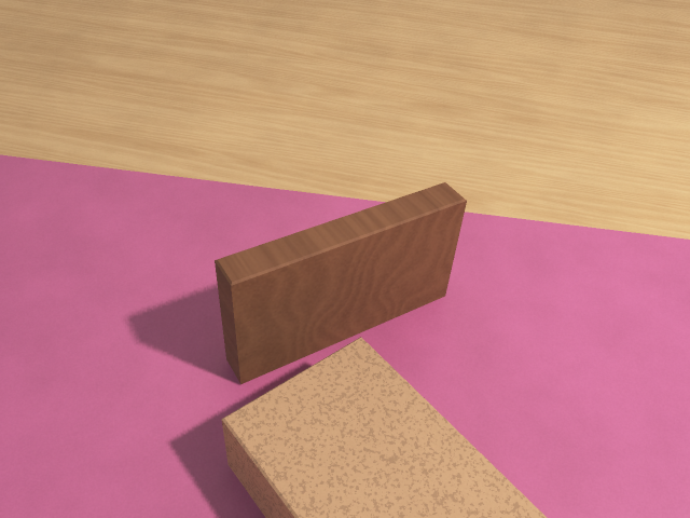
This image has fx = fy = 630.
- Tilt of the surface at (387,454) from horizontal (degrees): 0
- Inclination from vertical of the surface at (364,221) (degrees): 90
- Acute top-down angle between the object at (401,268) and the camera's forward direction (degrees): 56
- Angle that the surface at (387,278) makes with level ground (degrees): 90
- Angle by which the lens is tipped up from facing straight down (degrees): 48
